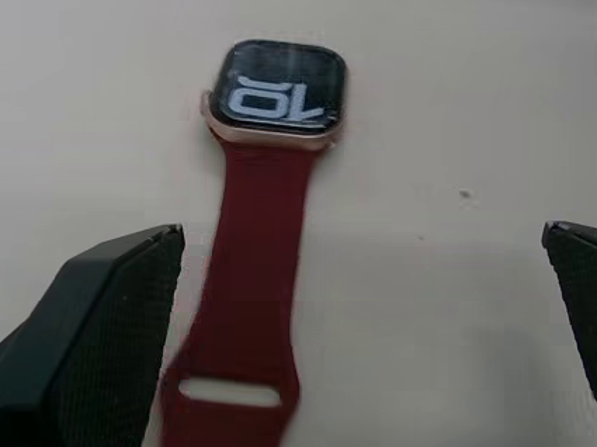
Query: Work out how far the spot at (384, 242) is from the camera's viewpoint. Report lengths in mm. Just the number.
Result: 137
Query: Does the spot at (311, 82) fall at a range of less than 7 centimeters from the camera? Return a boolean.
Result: False
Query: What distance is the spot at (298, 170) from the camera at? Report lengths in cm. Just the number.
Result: 14.9
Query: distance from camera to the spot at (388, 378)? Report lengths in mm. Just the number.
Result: 119
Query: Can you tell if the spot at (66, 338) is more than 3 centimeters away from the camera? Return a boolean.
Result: True
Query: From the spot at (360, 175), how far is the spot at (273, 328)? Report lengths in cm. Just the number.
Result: 4.8
